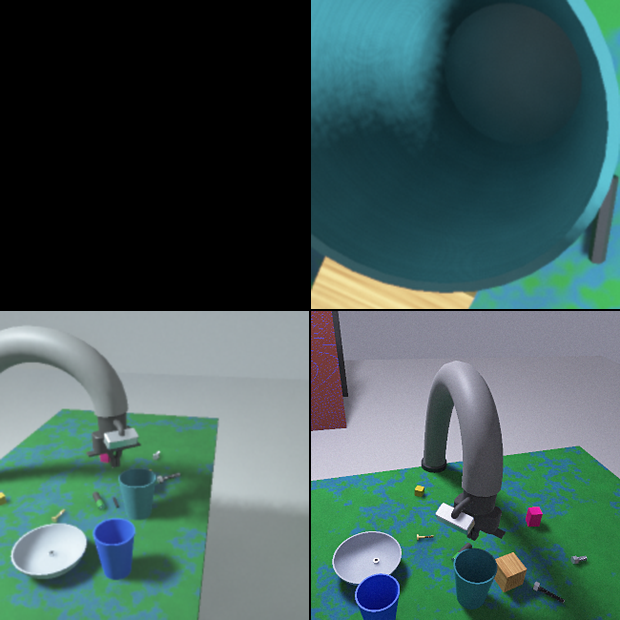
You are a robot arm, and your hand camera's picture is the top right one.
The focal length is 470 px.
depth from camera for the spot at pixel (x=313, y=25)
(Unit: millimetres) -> Approximately 149 mm.
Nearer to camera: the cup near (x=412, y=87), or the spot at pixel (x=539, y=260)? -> The spot at pixel (x=539, y=260).
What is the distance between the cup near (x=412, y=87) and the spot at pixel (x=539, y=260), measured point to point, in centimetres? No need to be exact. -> Approximately 10 cm.
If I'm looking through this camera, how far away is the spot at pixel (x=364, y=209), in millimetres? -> Approximately 153 mm.
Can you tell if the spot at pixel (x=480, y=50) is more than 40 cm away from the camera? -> Nope.
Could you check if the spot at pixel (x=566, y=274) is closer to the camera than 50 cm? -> Yep.
